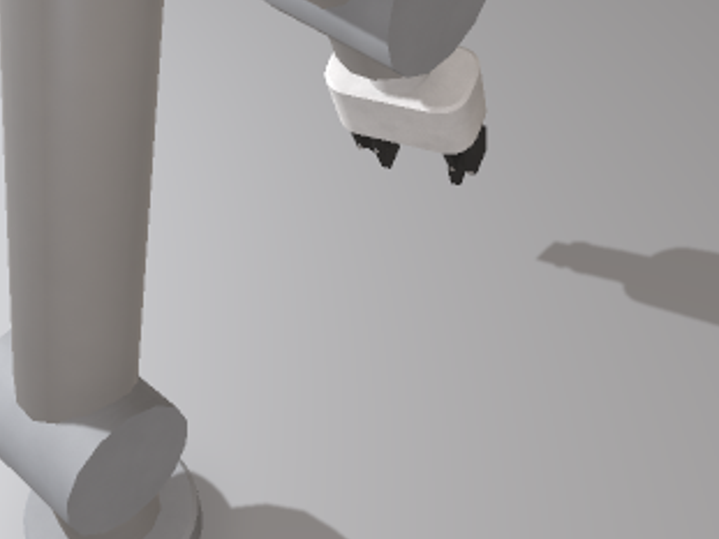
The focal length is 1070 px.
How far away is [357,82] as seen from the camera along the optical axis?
2.591 ft

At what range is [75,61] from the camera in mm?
501

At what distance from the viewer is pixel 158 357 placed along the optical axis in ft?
3.047

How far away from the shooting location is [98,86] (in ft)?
1.678

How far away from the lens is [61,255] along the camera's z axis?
0.567 meters

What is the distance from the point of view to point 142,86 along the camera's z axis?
53.2 centimetres

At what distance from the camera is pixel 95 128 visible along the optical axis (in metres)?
0.524
